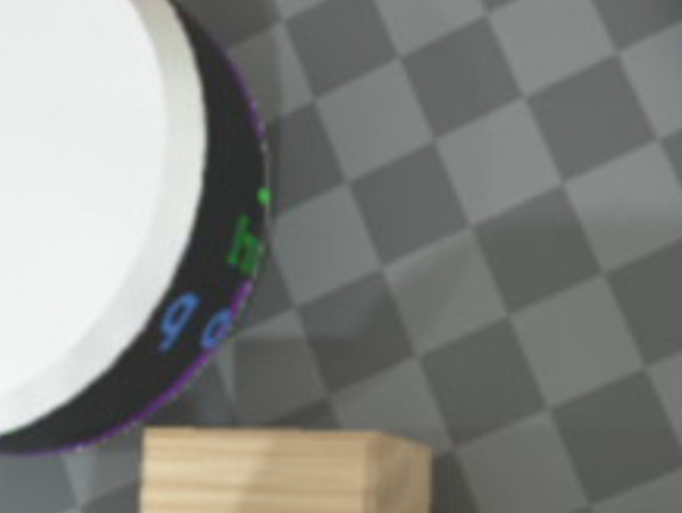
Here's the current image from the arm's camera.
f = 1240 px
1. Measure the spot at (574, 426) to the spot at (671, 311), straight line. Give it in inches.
0.9 in
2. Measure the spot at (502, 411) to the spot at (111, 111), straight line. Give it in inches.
2.9 in
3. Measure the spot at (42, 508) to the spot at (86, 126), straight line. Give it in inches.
2.7 in
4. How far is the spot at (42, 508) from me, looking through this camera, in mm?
209 mm
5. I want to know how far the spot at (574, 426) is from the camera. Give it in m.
0.185 m
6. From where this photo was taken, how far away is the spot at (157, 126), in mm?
177 mm
